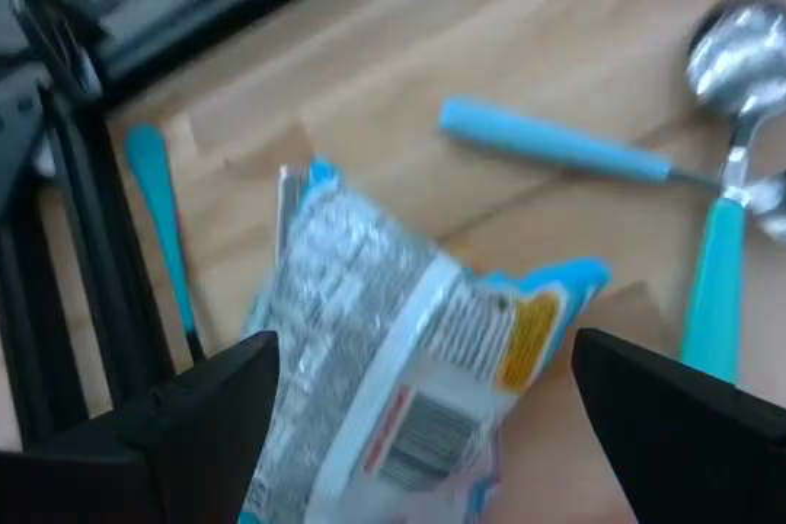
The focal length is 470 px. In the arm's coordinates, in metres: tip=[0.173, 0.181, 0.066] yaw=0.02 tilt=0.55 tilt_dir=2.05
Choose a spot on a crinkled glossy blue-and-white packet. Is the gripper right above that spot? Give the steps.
Crinkled glossy blue-and-white packet: pixel (419, 341)
Where the gripper would land: (445, 345)
Gap right in the image ≈ -0.007 m
Gap up in the image ≈ 0.001 m
Image right, in the arm's axes = (cos(yaw), sin(yaw)) = (cos(0.02), sin(0.02)) = (1.000, 0.020)
Image up, in the arm's axes = (-sin(yaw), cos(yaw)) = (-0.020, 1.000)
Move = gap right * image right + gap up * image up = -0.007 * (1.000, 0.020) + 0.001 * (-0.020, 1.000) = (-0.007, 0.001) m
New position = tip + move = (0.173, 0.181) + (-0.007, 0.001) = (0.166, 0.182) m
Distance to move = sqrt((-0.007)^2 + 0.001^2) = 0.007 m
Lined up (within 0.02 m)? 0.007 < 0.02, so yes
